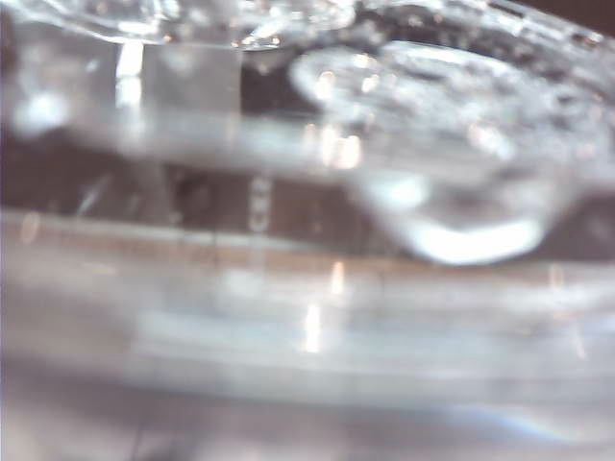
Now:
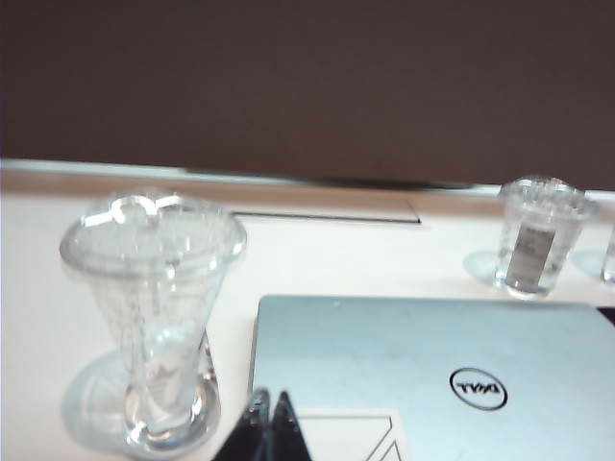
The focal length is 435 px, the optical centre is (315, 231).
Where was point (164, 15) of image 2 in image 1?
out of view
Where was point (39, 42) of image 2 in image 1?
out of view
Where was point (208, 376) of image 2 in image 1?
out of view
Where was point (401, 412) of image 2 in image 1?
out of view
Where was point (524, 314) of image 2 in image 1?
out of view
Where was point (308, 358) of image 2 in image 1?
out of view
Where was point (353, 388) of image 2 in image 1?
out of view
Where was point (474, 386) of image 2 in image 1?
out of view
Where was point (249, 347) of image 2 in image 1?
out of view
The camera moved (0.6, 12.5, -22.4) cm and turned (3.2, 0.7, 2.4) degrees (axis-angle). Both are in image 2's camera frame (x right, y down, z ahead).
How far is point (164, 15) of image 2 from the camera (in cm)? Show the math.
Same point in image 1: out of view, so can't triangulate
Estimated depth ~ 60.9 cm
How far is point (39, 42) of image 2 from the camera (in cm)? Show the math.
Same point in image 1: out of view, so can't triangulate
Estimated depth ~ 61.7 cm
